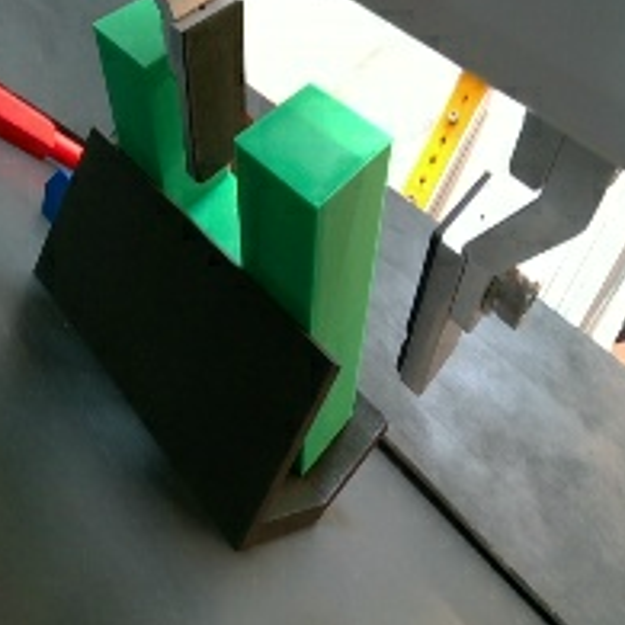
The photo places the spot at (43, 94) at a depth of 44.5 centimetres.
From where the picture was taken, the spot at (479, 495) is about 34.6 centimetres away.
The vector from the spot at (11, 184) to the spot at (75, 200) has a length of 10.1 centimetres.
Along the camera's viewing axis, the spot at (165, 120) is 16.2 centimetres out.
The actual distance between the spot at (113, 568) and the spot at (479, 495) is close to 29.5 centimetres.
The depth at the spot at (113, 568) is 10.1 centimetres.
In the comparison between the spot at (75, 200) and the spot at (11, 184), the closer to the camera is the spot at (75, 200).
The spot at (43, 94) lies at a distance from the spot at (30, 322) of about 35.9 centimetres.
